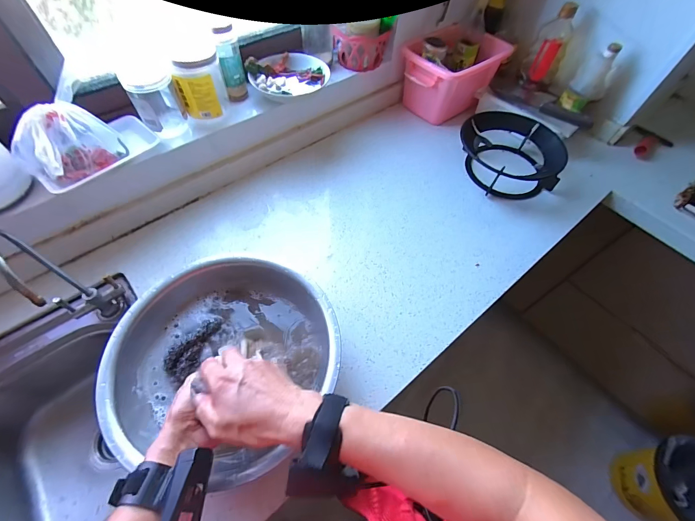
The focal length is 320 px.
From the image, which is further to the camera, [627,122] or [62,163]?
[627,122]

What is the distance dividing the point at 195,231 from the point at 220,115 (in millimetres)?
252

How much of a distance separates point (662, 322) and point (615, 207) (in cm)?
41.8

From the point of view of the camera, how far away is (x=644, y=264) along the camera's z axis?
2.740 feet

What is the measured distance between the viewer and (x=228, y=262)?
52.7 cm

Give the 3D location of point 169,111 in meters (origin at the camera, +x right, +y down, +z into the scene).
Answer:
(-0.366, -0.307, 0.652)

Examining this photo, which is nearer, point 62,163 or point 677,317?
point 62,163

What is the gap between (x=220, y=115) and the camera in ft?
2.198

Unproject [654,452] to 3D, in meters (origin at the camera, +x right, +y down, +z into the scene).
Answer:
(0.914, 0.572, 0.943)

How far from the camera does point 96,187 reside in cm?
58.5

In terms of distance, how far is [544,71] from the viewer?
0.806 metres

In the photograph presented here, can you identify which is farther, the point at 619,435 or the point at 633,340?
the point at 619,435

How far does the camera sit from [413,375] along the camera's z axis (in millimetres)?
530

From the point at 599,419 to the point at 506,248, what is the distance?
39.72 inches

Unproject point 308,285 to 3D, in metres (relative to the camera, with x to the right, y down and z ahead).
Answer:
(-0.063, 0.041, 0.512)

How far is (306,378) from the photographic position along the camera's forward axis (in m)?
0.491

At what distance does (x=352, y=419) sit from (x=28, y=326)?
0.633 meters

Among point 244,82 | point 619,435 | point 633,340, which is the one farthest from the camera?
point 619,435

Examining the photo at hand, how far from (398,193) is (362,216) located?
0.115 metres

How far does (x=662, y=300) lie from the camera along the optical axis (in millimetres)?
871

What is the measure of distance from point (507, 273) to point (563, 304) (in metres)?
0.692

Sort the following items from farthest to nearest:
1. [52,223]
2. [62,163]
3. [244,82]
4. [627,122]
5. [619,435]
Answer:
[619,435], [627,122], [244,82], [52,223], [62,163]

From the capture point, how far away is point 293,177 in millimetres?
764
